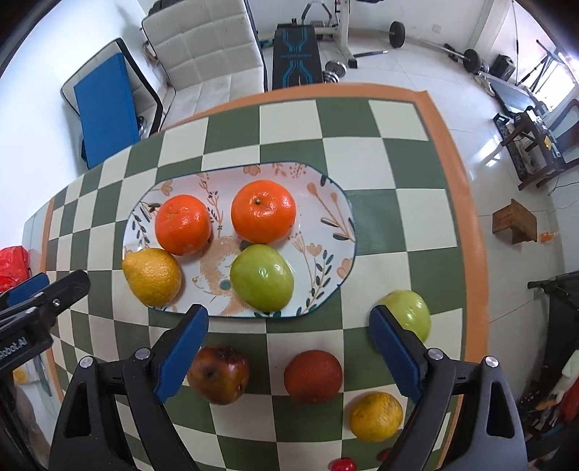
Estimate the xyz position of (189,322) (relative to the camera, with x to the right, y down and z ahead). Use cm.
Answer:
(-4.5, 3.5, 9.1)

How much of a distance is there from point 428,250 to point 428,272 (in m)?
0.025

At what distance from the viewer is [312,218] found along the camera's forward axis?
232mm

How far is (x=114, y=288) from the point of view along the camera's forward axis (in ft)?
0.835

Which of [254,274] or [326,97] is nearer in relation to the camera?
[254,274]

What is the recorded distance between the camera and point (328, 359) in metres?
0.180

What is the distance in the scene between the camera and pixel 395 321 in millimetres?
90

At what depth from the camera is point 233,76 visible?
689mm

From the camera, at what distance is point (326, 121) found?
26.3cm

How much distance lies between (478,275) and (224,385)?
1.021 feet

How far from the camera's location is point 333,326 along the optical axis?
0.219m

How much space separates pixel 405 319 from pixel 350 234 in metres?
0.096

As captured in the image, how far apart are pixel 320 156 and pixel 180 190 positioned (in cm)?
17.7

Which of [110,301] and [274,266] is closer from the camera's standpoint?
[274,266]

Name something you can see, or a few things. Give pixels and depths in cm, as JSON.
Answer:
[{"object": "plate", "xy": [337, 203], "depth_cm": 21.7}, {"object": "green apple", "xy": [261, 278], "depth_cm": 17.9}]

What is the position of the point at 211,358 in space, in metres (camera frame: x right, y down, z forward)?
(-0.069, 0.102, 0.176)

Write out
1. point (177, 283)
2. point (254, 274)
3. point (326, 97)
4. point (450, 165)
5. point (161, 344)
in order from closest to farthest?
point (161, 344) → point (254, 274) → point (177, 283) → point (450, 165) → point (326, 97)

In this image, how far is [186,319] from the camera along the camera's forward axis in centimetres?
9.3
